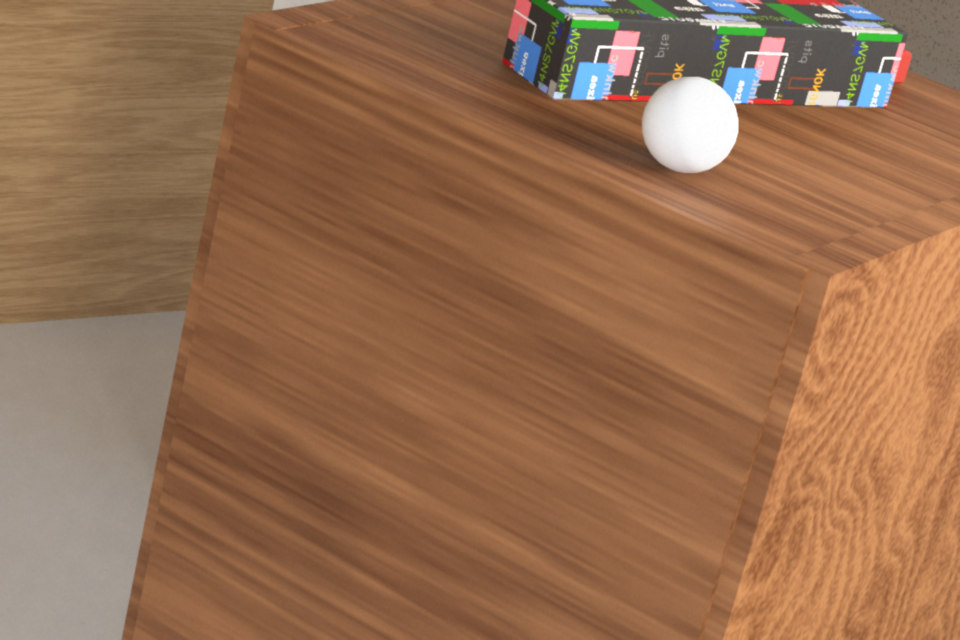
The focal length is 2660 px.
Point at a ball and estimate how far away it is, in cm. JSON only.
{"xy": [689, 124], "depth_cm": 104.7}
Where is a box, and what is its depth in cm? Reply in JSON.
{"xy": [708, 46], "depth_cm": 115.2}
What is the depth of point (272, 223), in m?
1.142
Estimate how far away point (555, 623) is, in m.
1.097
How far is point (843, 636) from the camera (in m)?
1.175
